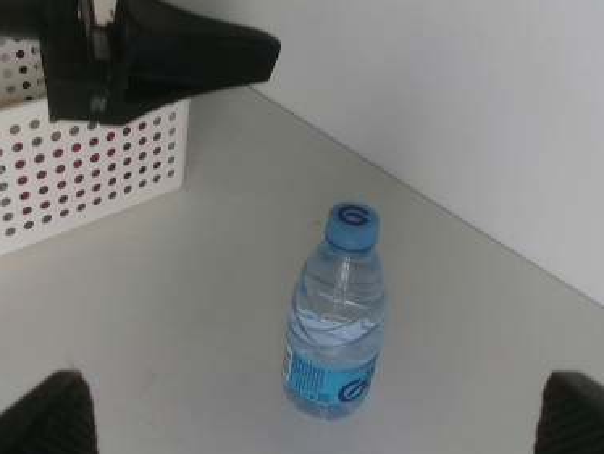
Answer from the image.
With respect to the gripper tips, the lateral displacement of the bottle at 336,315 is 2.9 centimetres right.
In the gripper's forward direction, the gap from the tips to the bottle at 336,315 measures 30.9 centimetres.
